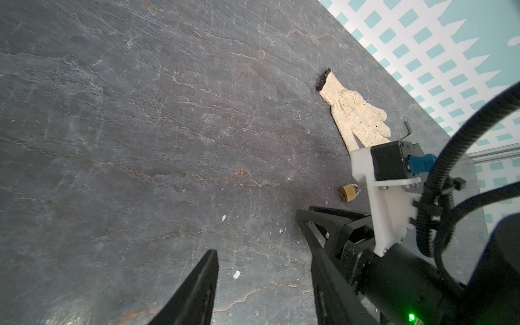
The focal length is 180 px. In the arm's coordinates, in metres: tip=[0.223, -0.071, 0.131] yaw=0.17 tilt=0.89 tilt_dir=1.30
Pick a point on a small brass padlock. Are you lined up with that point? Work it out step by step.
Small brass padlock: pixel (349, 191)
Spot straight below the gripper: (208, 240)
Gap right in the image ≈ 0.224 m
Gap up in the image ≈ 0.062 m
Image right, in the arm's axes = (cos(yaw), sin(yaw)) = (cos(0.17), sin(0.17)) = (0.986, 0.169)
Image up, in the arm's axes = (-sin(yaw), cos(yaw)) = (-0.169, 0.986)
Move = gap right * image right + gap up * image up = 0.224 * (0.986, 0.169) + 0.062 * (-0.169, 0.986) = (0.210, 0.099) m
New position = tip + move = (0.223, -0.071) + (0.210, 0.099) = (0.433, 0.028) m
Distance to move = sqrt(0.210^2 + 0.099^2) = 0.232 m
Lined up (within 0.02 m)? 0.232 >= 0.02, so no
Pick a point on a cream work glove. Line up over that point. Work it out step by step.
Cream work glove: pixel (358, 117)
Spot straight below the gripper: (208, 240)
Gap right in the image ≈ 0.286 m
Gap up in the image ≈ 0.209 m
Image right, in the arm's axes = (cos(yaw), sin(yaw)) = (cos(0.17), sin(0.17)) = (0.986, 0.169)
Image up, in the arm's axes = (-sin(yaw), cos(yaw)) = (-0.169, 0.986)
Move = gap right * image right + gap up * image up = 0.286 * (0.986, 0.169) + 0.209 * (-0.169, 0.986) = (0.247, 0.254) m
New position = tip + move = (0.223, -0.071) + (0.247, 0.254) = (0.470, 0.183) m
Distance to move = sqrt(0.247^2 + 0.254^2) = 0.354 m
Already lined up (within 0.02 m)? 0.354 >= 0.02, so no
